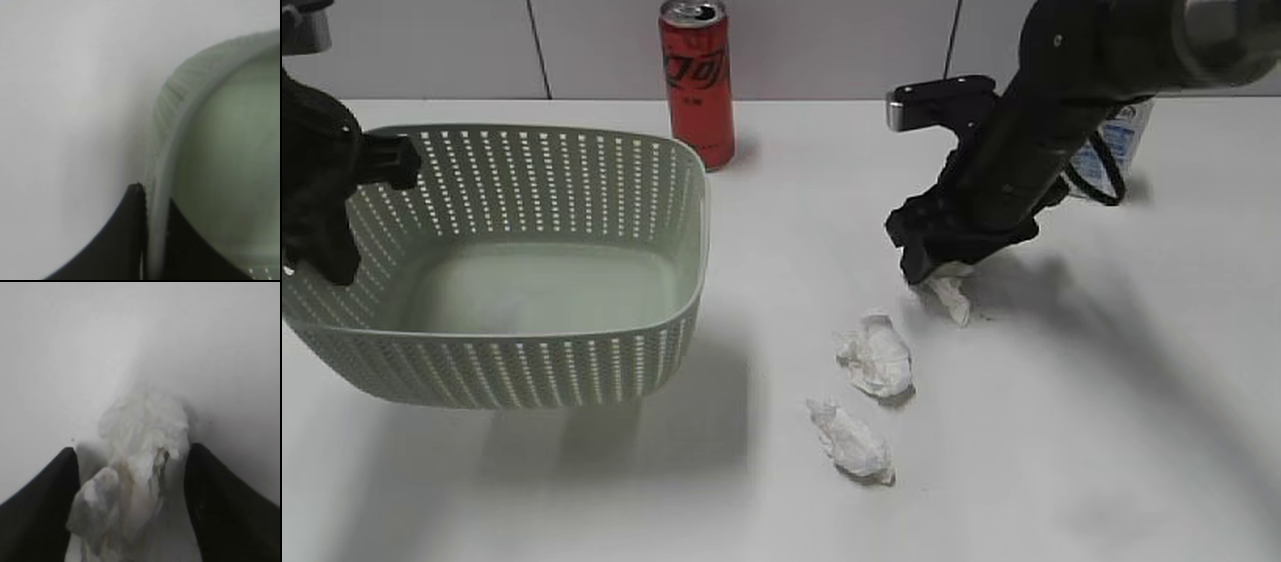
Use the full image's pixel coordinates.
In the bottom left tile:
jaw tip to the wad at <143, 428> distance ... 2.3 cm
